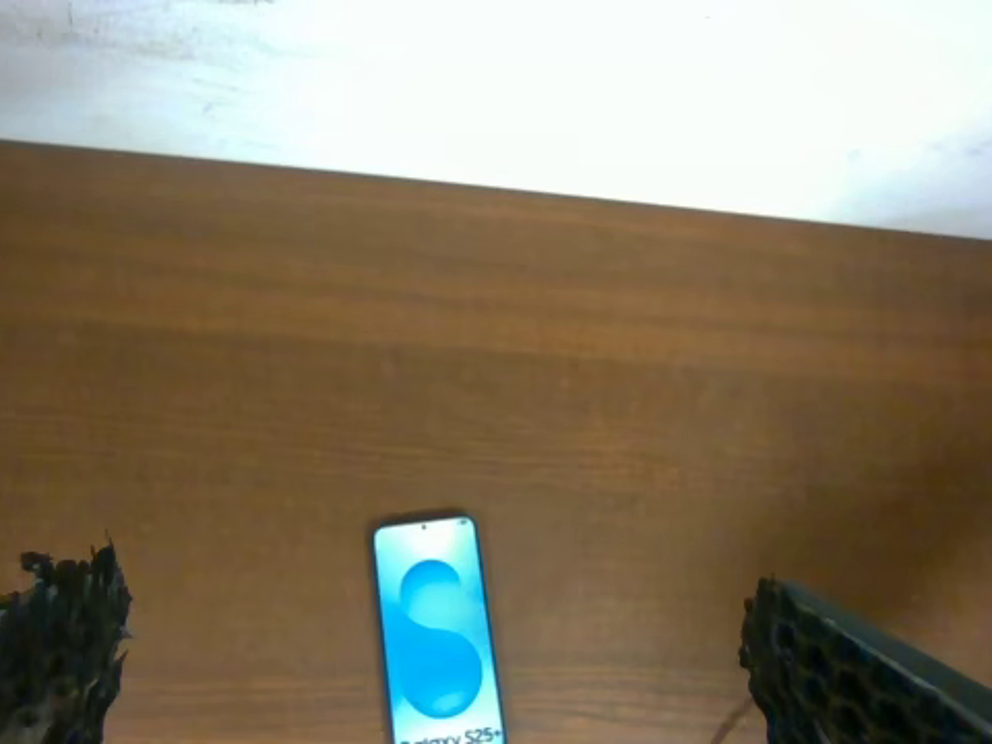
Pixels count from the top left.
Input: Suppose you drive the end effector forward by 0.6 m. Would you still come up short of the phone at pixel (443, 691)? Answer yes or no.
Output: No.
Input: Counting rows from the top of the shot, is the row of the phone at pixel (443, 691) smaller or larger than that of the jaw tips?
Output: Larger.
